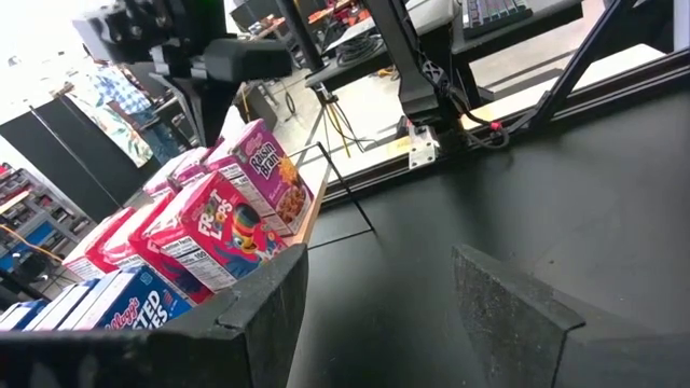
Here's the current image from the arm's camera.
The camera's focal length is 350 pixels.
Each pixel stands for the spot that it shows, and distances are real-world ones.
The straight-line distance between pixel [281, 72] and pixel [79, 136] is 5.32 m.
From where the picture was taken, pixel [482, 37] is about 0.86 m away.
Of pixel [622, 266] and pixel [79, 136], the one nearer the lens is pixel [622, 266].
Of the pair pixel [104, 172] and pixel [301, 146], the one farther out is pixel [104, 172].
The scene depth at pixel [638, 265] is 0.34 m.
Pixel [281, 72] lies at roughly 0.28 m from the camera.
